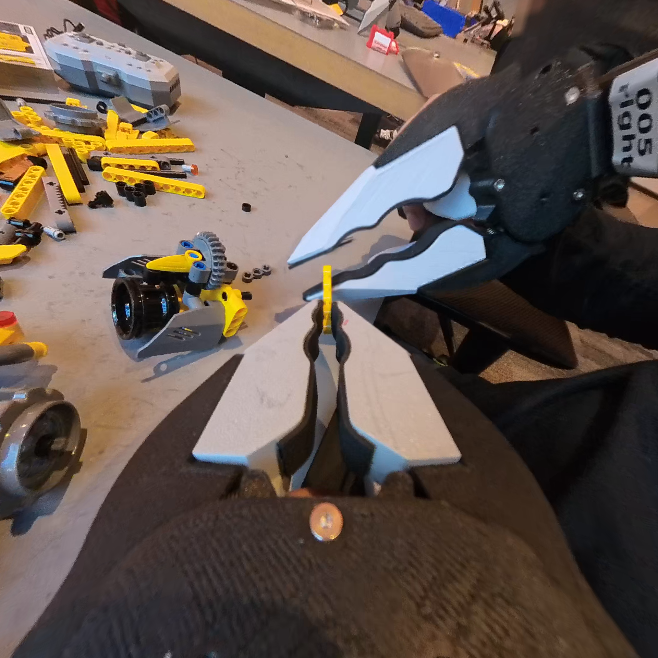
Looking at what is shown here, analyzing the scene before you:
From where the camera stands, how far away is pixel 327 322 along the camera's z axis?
0.436 feet

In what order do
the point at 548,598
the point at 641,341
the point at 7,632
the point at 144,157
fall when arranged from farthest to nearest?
the point at 641,341 → the point at 144,157 → the point at 7,632 → the point at 548,598

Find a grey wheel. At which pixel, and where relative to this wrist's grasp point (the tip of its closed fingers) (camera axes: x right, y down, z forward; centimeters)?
(35, 445), offset (-10.0, 5.5, -5.7)

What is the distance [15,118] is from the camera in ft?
0.69

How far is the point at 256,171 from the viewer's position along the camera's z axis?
0.28 metres

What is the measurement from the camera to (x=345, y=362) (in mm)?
93

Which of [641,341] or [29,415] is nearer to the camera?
[29,415]

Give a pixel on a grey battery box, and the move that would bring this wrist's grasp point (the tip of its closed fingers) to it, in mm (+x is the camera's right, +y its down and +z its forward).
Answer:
[110, 65], offset (-209, -237, 112)

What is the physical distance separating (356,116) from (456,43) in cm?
117.8

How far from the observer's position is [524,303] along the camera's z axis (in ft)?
1.10

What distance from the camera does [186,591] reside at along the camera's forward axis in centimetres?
4.2

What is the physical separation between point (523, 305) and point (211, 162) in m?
0.38

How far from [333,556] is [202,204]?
254 mm

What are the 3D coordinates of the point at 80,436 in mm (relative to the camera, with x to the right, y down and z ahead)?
(-106, 46, 118)

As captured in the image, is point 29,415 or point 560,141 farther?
point 560,141

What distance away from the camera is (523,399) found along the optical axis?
193 mm

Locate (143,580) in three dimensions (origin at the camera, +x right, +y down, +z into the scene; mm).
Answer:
(-29, 39, 43)

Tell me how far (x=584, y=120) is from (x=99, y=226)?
11.02 inches

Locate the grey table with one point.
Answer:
[284,171]

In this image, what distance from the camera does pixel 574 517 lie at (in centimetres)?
12.3
